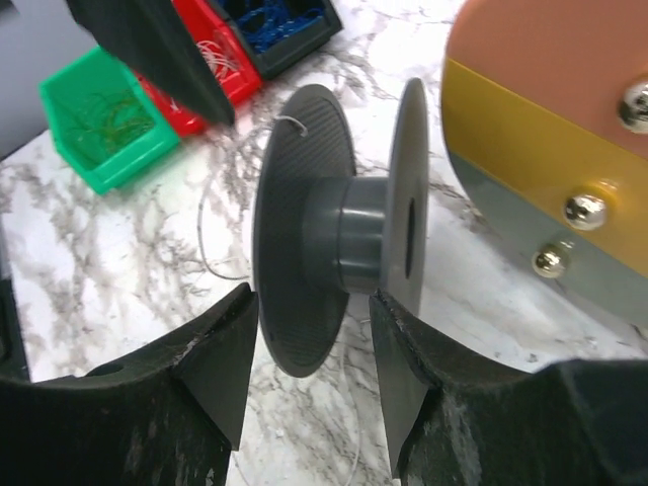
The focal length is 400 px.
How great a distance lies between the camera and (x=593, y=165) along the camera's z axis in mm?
193

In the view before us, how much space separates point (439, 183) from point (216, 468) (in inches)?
13.41

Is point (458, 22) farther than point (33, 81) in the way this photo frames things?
No

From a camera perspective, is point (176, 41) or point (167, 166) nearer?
point (176, 41)

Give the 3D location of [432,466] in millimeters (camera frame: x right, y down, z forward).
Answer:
(19, 39, 70)

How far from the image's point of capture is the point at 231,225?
436 millimetres

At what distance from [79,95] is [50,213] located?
0.537 feet

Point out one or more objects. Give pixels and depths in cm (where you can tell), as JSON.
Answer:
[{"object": "dark grey spool", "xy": [313, 238], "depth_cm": 23.2}, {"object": "thin pale cable", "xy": [200, 239]}]

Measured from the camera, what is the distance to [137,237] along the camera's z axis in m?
0.467

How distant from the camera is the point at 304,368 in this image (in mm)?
254

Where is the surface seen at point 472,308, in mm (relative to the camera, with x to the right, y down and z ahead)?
(122, 53, 333)

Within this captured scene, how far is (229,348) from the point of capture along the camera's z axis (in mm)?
116

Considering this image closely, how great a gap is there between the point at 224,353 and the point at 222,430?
0.020 meters

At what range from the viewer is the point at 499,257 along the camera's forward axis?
1.131 feet

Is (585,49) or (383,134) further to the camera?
(383,134)

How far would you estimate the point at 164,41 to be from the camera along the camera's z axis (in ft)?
0.383

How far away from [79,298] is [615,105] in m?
0.512

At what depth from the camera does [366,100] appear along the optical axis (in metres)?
0.459
